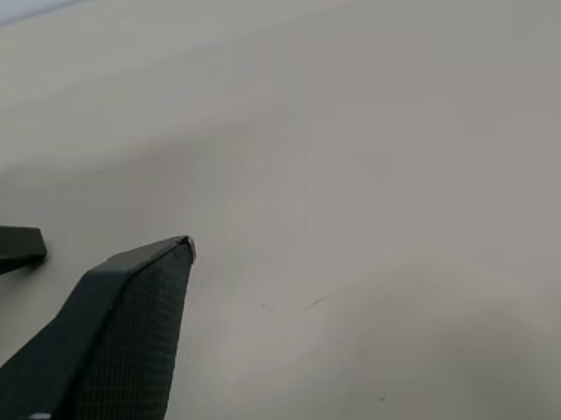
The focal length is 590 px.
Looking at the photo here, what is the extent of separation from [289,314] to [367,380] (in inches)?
1.28

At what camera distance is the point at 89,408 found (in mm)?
66

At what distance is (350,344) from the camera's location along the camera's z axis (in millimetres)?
156

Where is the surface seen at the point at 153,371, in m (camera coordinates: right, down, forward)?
(-0.018, 0.023, 0.087)

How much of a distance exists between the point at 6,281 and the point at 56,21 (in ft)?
1.018

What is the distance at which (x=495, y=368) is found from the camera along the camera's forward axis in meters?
0.134

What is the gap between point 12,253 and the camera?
0.697 ft

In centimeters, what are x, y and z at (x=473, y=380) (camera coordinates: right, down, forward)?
(4.5, 4.0, 13.5)

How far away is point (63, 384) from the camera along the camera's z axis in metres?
0.063

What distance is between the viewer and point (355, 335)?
158mm

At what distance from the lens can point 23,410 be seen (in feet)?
0.201

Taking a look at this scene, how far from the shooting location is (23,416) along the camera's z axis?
0.199 feet

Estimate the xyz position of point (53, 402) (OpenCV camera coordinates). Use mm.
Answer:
(-23, 20, 61)

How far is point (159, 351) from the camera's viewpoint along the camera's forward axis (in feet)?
0.292
